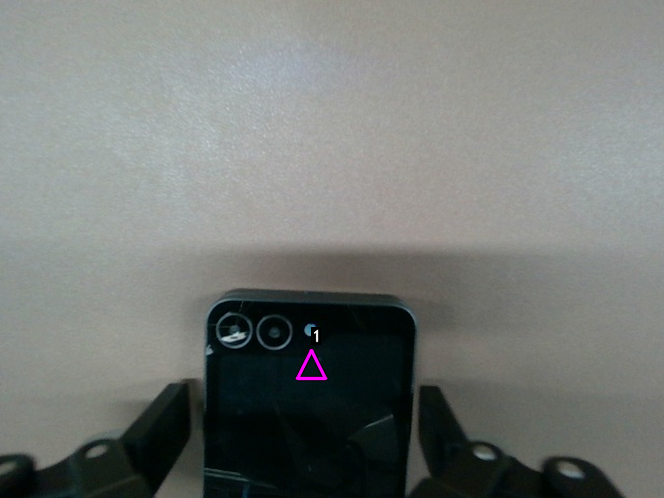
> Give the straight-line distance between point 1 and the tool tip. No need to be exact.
That's about 3 cm.
